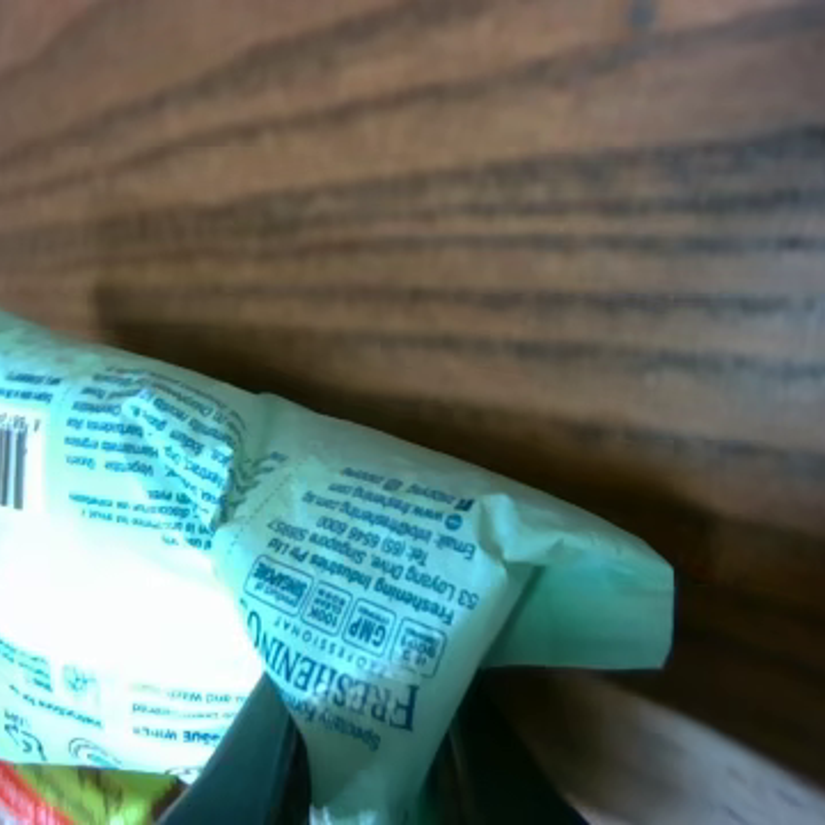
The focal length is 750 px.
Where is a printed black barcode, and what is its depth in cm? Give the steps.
Position in the image: (1, 438)
Edges: (0, 422), (0, 505)
Apparent span = 505 - 422 = 83 px
Real span: about 1.2 cm
Depth = focal length * real span / apparent span = 750 * 1.2 / 83 = 10.8 cm
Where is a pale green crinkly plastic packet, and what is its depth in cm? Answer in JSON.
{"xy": [225, 537], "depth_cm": 8.7}
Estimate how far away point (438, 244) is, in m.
0.098
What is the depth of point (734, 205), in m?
0.075
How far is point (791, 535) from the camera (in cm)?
7.8
